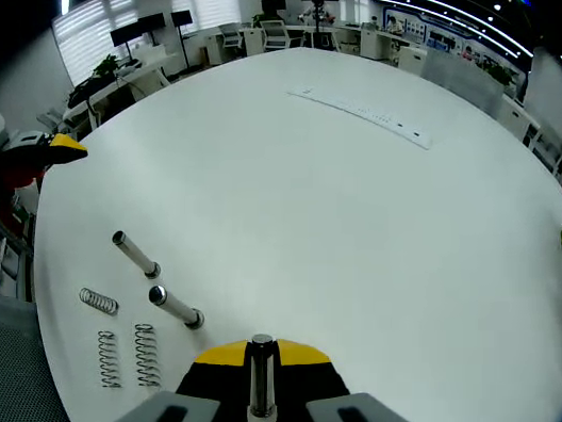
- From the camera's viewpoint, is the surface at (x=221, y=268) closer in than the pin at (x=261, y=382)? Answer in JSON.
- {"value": false}
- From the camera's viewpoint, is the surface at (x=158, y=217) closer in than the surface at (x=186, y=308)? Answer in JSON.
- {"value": false}
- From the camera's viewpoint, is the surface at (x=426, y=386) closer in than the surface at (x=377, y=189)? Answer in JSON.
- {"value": true}
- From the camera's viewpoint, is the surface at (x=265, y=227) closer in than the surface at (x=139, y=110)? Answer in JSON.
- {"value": true}
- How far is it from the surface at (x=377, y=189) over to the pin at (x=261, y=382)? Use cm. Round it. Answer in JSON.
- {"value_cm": 22}
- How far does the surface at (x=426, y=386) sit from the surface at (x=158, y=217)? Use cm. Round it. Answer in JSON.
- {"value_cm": 31}
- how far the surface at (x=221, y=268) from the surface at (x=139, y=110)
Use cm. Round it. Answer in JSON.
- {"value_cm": 57}
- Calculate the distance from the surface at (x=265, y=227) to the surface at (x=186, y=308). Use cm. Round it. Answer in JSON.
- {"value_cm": 10}
